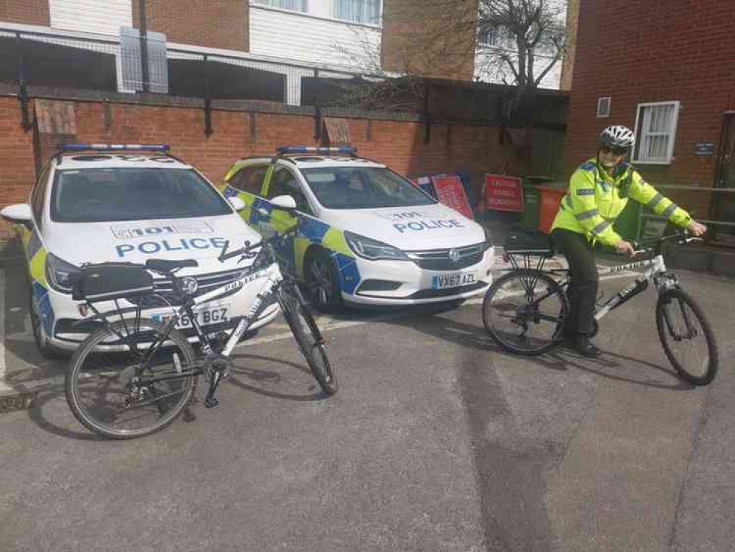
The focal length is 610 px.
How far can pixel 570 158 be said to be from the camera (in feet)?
39.9

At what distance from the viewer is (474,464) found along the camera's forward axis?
329 cm

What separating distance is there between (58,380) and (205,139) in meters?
6.30

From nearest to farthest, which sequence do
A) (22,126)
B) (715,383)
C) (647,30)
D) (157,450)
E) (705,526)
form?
(705,526)
(157,450)
(715,383)
(22,126)
(647,30)

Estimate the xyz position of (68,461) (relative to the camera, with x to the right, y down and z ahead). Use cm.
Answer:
(-161, 100, 327)

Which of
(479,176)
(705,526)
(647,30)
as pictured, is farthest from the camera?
(479,176)

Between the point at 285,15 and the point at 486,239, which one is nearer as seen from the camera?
the point at 486,239

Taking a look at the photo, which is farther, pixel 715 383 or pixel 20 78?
pixel 20 78

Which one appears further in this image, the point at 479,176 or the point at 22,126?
the point at 479,176

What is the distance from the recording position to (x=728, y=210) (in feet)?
31.6

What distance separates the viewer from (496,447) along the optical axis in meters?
3.47

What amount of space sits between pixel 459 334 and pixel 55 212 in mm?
3558

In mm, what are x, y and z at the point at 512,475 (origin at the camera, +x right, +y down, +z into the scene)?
(760, 1044, 3186)

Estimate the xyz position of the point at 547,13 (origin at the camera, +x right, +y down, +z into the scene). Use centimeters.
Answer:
(433, -633, 1466)

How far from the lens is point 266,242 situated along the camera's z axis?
3.98 meters

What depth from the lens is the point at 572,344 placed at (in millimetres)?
5117

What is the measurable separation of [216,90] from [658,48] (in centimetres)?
1170

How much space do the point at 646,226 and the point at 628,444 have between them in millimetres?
6525

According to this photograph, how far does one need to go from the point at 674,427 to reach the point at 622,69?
9.07 meters

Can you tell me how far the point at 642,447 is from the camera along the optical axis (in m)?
3.51

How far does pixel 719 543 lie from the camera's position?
2664 mm

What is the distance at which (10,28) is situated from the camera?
13.7 meters

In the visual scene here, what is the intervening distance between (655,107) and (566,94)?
14.7 feet
